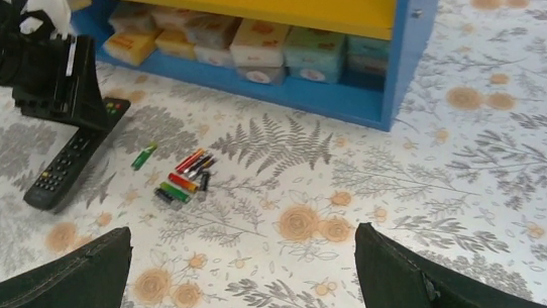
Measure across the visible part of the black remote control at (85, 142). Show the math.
Physical size ≈ 17.9 cm
Edges: (35, 207), (120, 99)
Apparent size = √((120 − 35)² + (207 − 99)²) = 137 px
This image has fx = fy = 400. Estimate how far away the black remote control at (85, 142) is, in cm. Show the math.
Distance from the camera = focal length × physical size / apparent size = 400 × 17.9 / 137 = 52.3 cm
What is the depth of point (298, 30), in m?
0.51
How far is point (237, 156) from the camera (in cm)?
50.3
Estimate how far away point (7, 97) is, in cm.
66.7
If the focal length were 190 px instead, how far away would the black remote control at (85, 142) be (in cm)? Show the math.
Distance from the camera = focal length × physical size / apparent size = 190 × 17.9 / 137 = 24.8 cm
